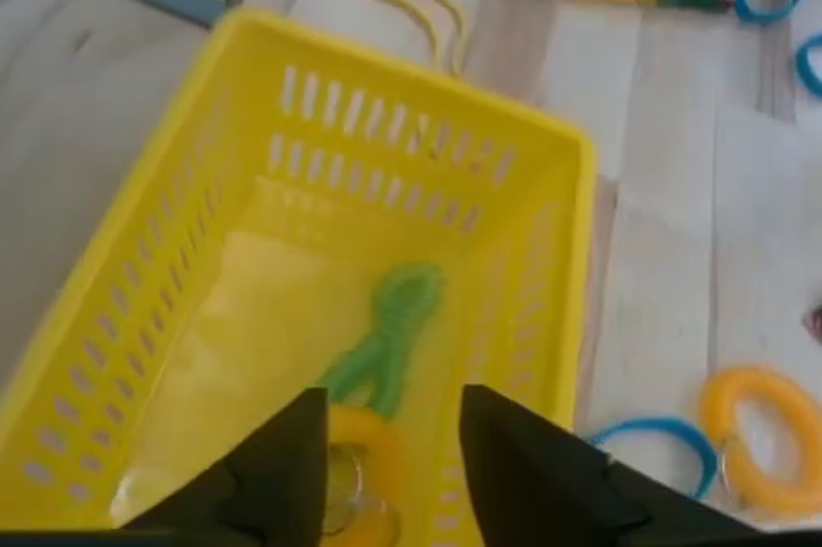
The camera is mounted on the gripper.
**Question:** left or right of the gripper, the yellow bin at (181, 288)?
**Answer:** Confirmed: left.

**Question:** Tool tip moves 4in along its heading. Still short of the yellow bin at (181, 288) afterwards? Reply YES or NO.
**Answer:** NO

